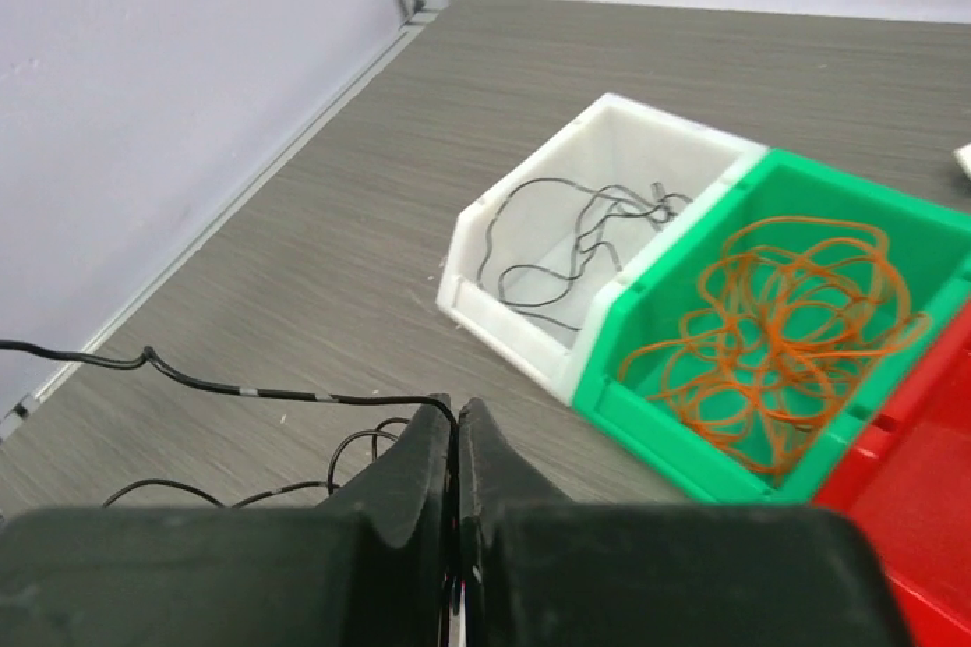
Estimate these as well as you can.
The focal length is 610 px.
On the horizontal axis of the image, the green bin @ [606, 375] is positioned relative to the gripper on the right.
Increasing the gripper's distance from the white bin @ [508, 324] requires a lateral move to the left.
